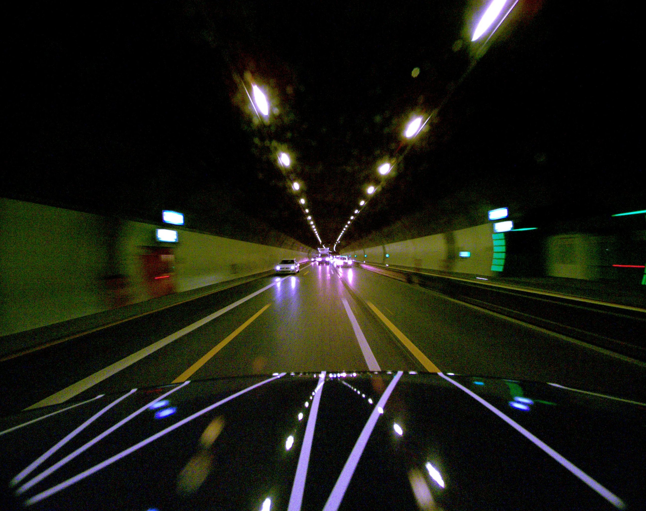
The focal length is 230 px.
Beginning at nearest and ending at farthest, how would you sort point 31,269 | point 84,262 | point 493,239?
point 31,269 < point 84,262 < point 493,239

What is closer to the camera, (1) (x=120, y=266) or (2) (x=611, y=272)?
(1) (x=120, y=266)

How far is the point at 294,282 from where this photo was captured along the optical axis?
48.6ft

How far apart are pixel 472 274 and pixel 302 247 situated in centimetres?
4695

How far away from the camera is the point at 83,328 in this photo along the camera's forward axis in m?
5.72

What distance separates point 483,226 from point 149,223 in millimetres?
16966

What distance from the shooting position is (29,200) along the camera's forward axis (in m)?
5.26

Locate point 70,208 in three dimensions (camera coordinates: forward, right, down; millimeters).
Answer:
(6096, -6809, -1337)

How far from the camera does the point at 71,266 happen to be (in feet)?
21.0

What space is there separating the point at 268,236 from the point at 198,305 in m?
17.3

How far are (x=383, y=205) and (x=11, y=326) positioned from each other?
23947mm

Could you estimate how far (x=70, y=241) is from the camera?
6310 millimetres

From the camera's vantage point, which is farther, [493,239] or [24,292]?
[493,239]

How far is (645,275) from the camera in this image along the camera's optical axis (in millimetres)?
7194

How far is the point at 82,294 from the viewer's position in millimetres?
6585

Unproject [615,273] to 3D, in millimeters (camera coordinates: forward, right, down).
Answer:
(8439, 10827, 555)

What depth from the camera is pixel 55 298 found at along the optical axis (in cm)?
595

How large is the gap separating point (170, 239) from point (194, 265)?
121 inches

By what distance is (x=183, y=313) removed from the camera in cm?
732

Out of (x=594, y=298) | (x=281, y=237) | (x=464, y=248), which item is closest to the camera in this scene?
(x=594, y=298)

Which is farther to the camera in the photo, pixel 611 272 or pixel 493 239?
pixel 493 239

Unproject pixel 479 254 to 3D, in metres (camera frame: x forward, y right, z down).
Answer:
(14.28, 9.78, -0.24)

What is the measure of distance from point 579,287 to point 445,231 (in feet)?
30.5
